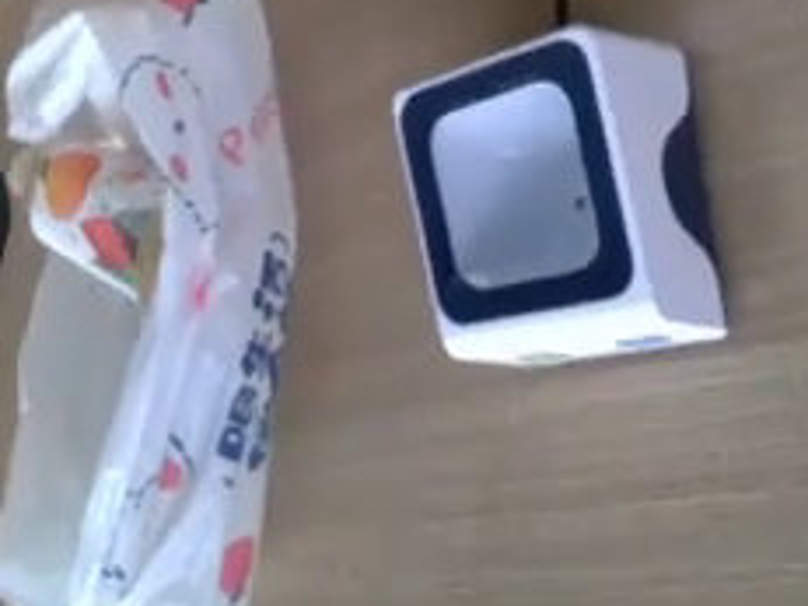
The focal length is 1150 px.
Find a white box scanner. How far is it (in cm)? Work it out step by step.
Location: (547, 134)
Opposite edges: (532, 43), (582, 355)
Apparent size = √((582 − 532)² + (355 − 43)²) = 316 px
True size ≈ 11.1 cm
Depth = focal length × true size ÷ apparent size = 1150 × 11.1 ÷ 316 = 40.4 cm
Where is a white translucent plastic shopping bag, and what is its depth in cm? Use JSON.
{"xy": [141, 89], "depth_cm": 48.8}
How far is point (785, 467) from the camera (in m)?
0.39
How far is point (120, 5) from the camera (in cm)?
50.4
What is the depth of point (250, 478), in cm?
52.3
